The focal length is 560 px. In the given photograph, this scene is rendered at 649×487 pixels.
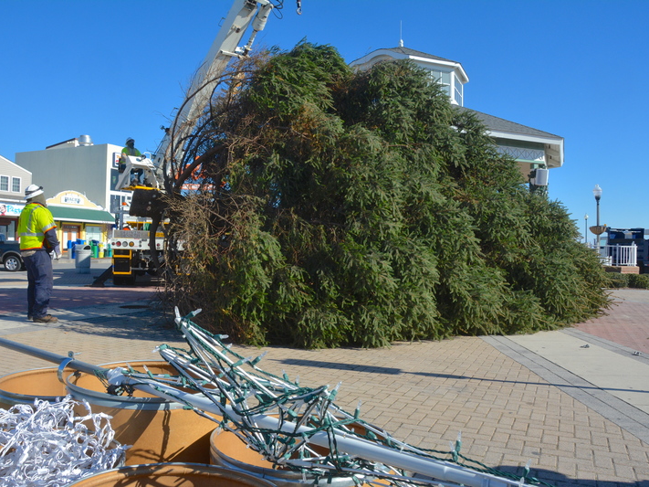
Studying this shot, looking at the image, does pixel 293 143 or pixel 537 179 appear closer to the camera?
pixel 293 143

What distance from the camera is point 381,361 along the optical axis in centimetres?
727

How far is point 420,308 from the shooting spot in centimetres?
793

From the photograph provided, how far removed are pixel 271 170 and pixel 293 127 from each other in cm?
74

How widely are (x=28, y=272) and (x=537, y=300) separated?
8.69 metres

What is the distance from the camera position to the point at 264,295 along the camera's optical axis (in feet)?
25.1

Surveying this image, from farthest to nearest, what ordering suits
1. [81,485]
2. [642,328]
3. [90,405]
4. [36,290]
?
[642,328]
[36,290]
[90,405]
[81,485]

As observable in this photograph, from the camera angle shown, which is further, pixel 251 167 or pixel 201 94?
pixel 201 94

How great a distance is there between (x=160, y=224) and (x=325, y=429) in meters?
9.54

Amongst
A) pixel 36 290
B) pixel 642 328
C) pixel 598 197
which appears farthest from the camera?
pixel 598 197

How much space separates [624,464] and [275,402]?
129 inches

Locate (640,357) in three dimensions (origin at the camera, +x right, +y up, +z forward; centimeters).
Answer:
(449, -162, 805)

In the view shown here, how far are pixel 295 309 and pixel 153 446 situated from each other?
5.45m

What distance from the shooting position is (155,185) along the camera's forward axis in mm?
15036

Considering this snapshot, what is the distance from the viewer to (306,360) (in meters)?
7.16

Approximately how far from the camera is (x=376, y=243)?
7853 mm

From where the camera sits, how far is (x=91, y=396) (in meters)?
2.36

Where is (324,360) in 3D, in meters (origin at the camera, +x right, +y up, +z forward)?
(0.00, -1.51, 7.20)

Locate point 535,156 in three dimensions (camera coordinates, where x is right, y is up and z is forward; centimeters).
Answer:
(804, 331, 2148)

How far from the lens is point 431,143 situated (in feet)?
30.8

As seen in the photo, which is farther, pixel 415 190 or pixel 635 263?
pixel 635 263

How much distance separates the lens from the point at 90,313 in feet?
35.2

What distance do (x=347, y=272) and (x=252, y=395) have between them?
18.8 feet
